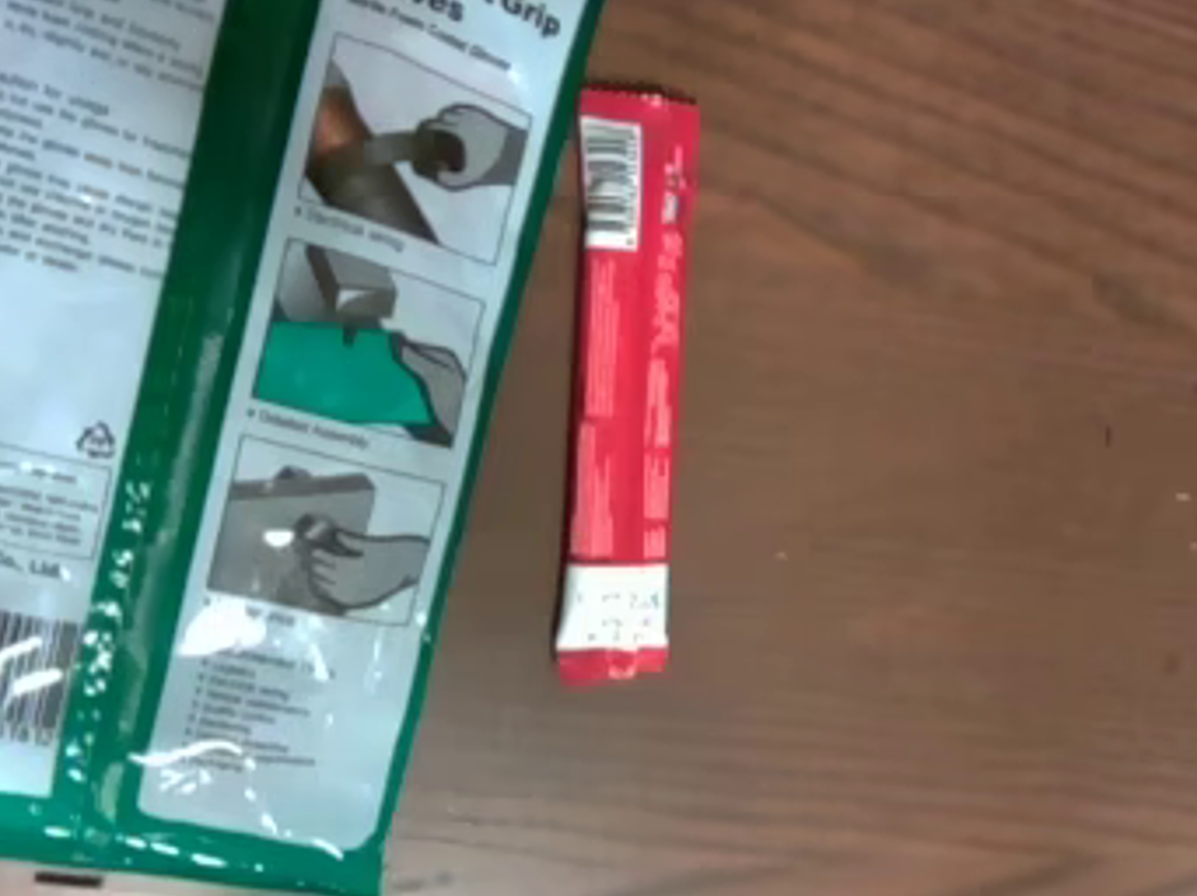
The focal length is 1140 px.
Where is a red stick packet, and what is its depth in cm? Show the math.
Pixel: (621, 379)
Endpoints: (614, 679), (641, 84)
Apparent size = sqrt((641 - 614)^2 + (679 - 84)^2) = 596 px
True size: about 15.8 cm
Depth = focal length * true size / apparent size = 1140 * 15.8 / 596 = 30.2 cm
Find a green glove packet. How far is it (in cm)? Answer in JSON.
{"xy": [152, 393], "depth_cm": 26.3}
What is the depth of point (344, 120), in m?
0.263
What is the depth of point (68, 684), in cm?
27.1
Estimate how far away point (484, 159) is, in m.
0.279
